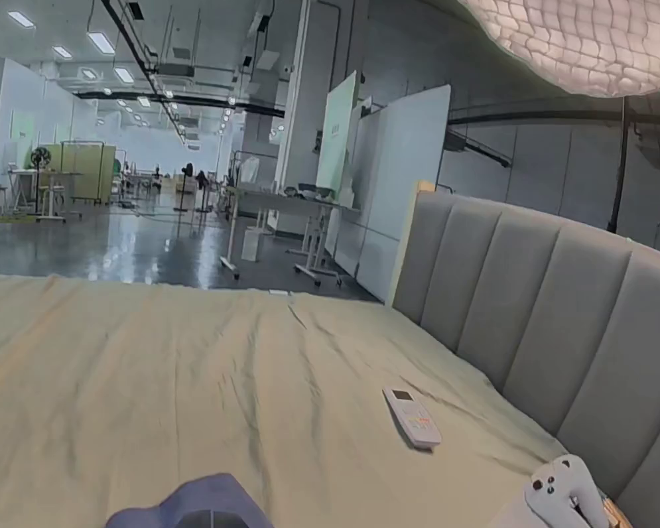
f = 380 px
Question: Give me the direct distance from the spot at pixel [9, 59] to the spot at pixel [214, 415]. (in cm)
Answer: About 774 centimetres apart.

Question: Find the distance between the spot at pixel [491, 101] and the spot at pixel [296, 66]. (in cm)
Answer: Roughly 437 centimetres.

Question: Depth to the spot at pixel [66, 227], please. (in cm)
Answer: 403 centimetres or so.

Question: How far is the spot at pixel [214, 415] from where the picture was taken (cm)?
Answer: It's 40 centimetres away.

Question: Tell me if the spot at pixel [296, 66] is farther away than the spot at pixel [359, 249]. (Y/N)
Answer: Y

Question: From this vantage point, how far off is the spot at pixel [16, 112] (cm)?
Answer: I'd estimate 484 centimetres.

